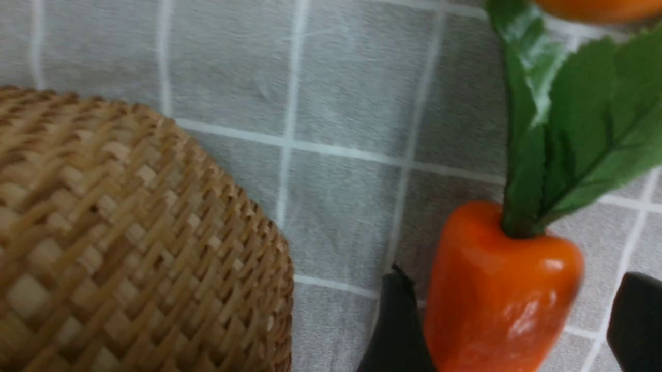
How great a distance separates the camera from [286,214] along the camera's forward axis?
5.95 inches

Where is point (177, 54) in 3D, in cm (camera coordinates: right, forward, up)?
(-4.6, 13.9, 4.1)

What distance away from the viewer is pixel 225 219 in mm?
123

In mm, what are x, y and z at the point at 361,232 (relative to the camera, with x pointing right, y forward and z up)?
(10, 151, -13)

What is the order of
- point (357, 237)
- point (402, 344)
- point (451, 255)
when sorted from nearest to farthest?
1. point (402, 344)
2. point (451, 255)
3. point (357, 237)

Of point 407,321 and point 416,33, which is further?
point 416,33

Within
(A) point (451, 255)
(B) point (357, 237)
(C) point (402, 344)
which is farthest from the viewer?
(B) point (357, 237)

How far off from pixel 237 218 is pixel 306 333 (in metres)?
0.057

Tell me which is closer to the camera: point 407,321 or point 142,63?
point 407,321

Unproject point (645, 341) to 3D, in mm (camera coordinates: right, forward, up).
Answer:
(70, 105, -34)

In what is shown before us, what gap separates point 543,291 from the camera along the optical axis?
0.115 meters

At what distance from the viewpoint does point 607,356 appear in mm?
157

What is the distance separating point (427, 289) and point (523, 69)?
73 mm

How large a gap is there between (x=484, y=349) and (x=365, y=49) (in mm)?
89

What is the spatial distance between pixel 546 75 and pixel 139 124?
105 millimetres

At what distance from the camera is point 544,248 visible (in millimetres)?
118

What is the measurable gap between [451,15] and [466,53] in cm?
1.2

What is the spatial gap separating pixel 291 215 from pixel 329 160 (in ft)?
0.072

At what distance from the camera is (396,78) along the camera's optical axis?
0.452 ft

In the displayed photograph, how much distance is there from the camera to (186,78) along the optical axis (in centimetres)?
14.1

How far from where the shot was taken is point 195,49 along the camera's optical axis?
5.45 inches

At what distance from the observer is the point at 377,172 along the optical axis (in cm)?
14.6

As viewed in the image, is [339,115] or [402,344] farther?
[339,115]
